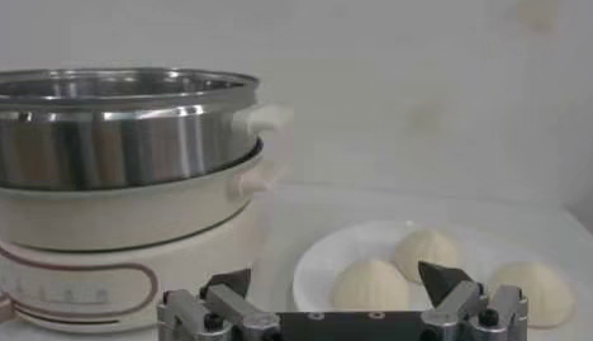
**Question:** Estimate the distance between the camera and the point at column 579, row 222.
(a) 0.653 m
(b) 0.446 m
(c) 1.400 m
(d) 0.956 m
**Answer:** (a) 0.653 m

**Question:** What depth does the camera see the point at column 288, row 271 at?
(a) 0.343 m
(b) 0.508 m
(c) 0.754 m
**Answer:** (b) 0.508 m

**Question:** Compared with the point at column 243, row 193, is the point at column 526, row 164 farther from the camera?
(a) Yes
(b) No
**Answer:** (a) Yes

